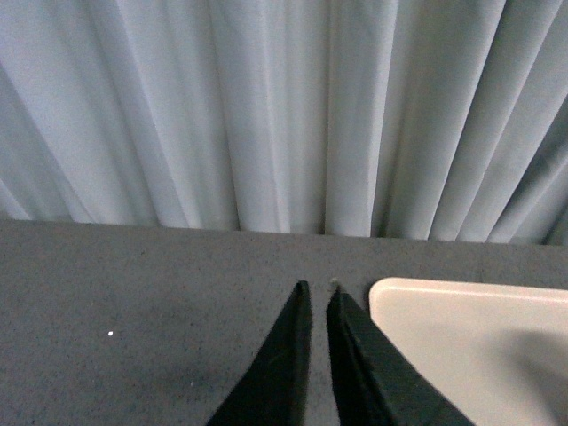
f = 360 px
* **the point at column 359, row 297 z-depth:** 42.5 centimetres
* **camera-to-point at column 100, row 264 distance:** 48.3 centimetres
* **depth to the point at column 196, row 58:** 41.8 centimetres
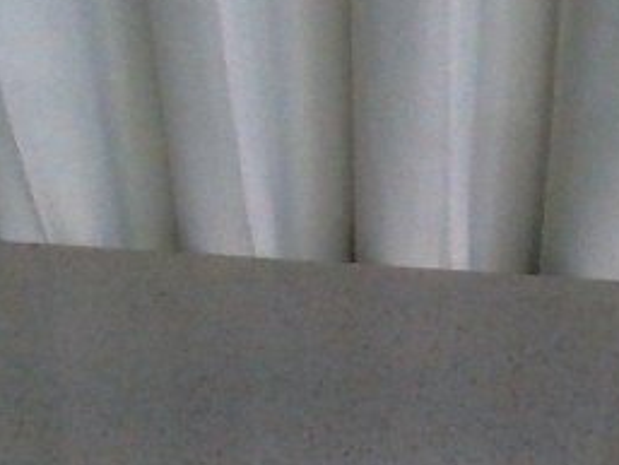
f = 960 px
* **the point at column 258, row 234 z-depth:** 69.2 centimetres
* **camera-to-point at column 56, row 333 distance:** 61.4 centimetres
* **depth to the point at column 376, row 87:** 62.4 centimetres
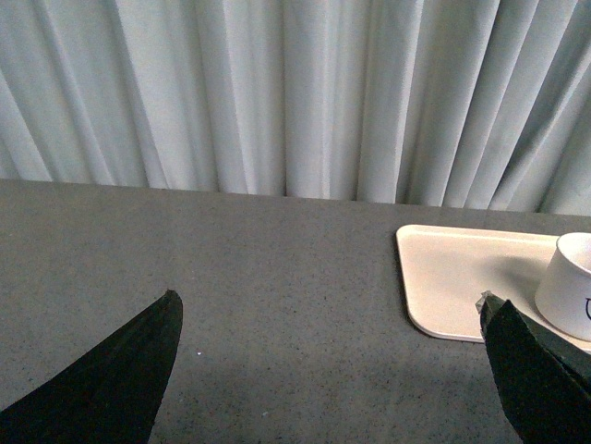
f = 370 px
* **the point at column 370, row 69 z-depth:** 55.7 centimetres
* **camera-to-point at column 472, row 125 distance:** 56.1 centimetres
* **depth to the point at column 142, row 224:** 60.1 centimetres
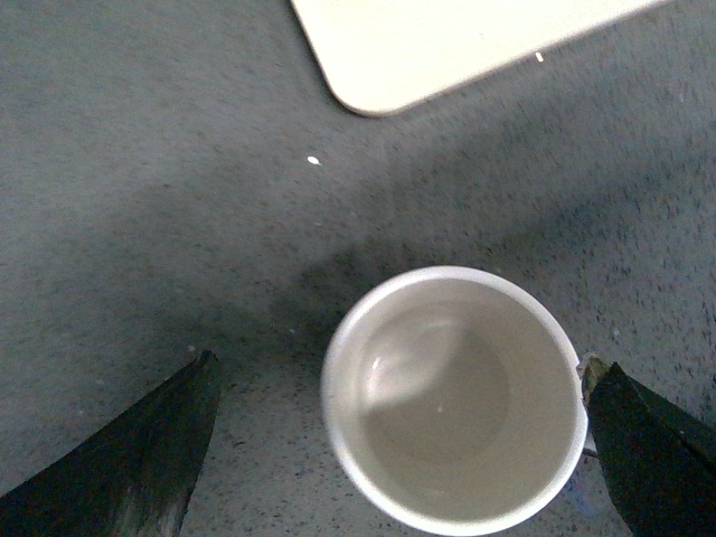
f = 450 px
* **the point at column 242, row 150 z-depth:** 29.6 centimetres
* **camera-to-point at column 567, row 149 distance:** 26.9 centimetres
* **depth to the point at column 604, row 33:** 29.4 centimetres
